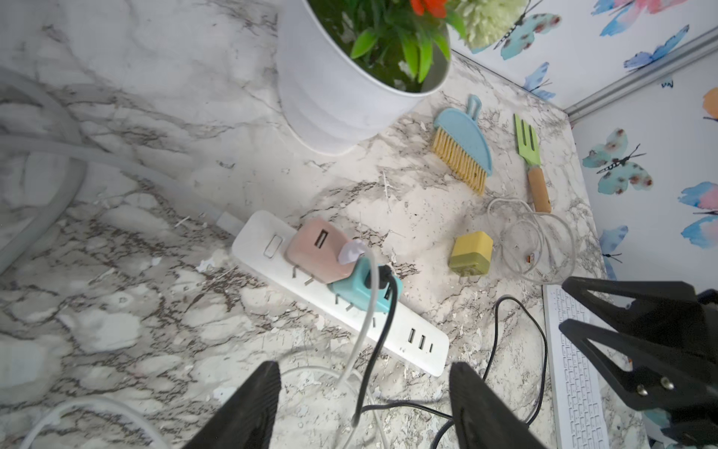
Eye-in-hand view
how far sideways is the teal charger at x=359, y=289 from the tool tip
left by 0.2cm
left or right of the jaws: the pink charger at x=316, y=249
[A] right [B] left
B
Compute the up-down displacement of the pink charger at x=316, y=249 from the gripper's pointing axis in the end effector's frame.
up by 0.3cm
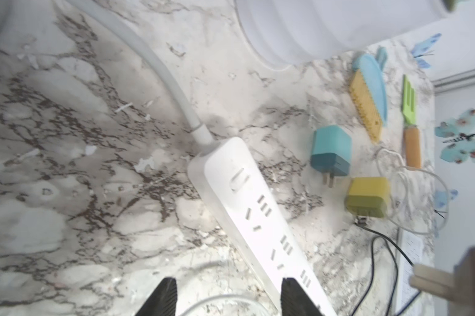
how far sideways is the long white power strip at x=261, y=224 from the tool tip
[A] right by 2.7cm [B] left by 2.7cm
A
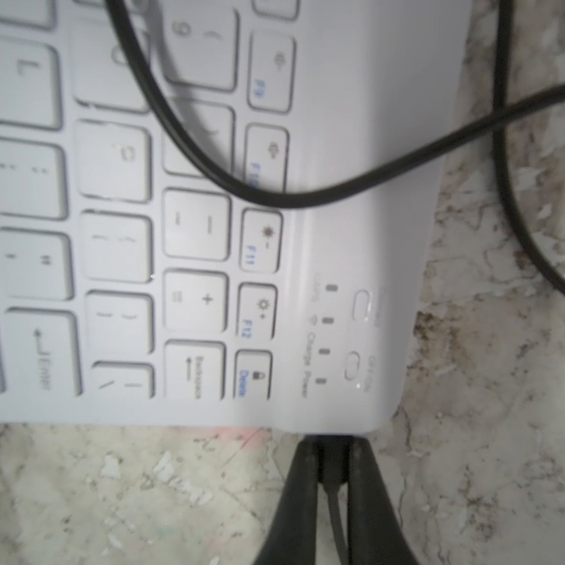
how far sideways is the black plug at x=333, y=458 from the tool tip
right by 0.2cm
